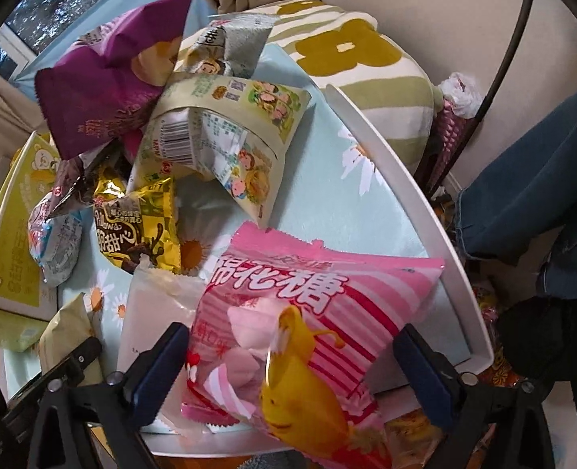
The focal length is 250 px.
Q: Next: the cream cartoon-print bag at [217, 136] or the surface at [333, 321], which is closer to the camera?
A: the surface at [333, 321]
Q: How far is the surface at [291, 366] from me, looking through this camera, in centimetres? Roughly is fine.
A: 7 centimetres
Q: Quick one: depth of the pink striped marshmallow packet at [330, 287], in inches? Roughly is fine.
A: 3 inches
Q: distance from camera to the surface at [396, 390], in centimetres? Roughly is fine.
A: 9 centimetres
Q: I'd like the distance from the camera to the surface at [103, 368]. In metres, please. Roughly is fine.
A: 0.16 metres
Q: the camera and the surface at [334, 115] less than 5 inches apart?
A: no
